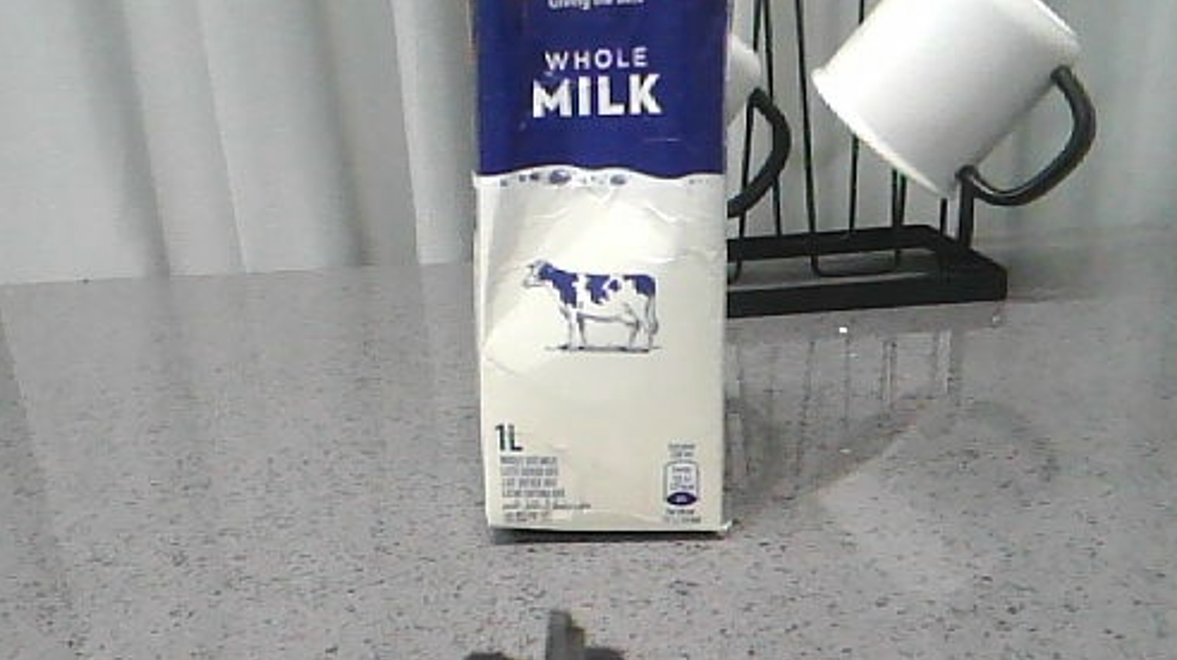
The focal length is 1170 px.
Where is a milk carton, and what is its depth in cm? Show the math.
Location: (599, 34)
Edges: (477, 235), (723, 235)
Apparent size = 723 - 477 = 246 px
Actual size ~ 7.0 cm
Distance = focal length * actual size / apparent size = 1170 * 7.0 / 246 = 33.3 cm
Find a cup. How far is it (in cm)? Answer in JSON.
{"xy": [960, 49], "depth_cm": 52.2}
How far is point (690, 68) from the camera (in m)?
0.313
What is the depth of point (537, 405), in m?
0.352
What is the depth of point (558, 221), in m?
0.335
